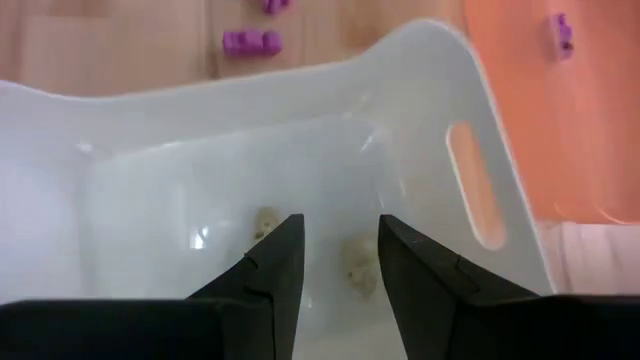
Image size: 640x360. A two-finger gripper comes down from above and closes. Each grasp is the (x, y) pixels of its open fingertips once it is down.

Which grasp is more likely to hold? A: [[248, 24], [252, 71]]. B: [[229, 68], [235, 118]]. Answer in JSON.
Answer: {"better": "A", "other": "misses"}

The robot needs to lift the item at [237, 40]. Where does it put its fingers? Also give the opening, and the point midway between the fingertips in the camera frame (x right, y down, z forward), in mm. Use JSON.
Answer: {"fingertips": [[250, 22], [255, 73]], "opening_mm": 34, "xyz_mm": [-39, -81, 196]}

